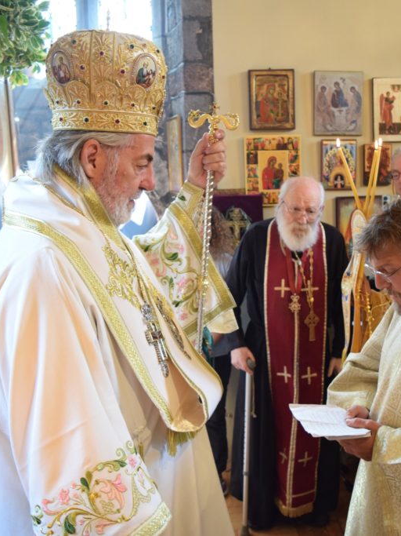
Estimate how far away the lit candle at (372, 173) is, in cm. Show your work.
Endpoints: (377, 138), (366, 218)
Actual size: about 38.1 cm
Apparent size = sqrt((377 - 366)^2 + (218 - 138)^2) = 81 px
Focal length: about 590 px
Distance = focal length * actual size / apparent size = 590 * 38.1 / 81 = 277.5 cm
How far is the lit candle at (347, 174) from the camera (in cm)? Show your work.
Endpoints: (336, 139), (360, 210)
Actual size: about 34.0 cm
Apparent size = sqrt((360 - 336)^2 + (210 - 139)^2) = 75 px
Distance = focal length * actual size / apparent size = 590 * 34.0 / 75 = 267.5 cm
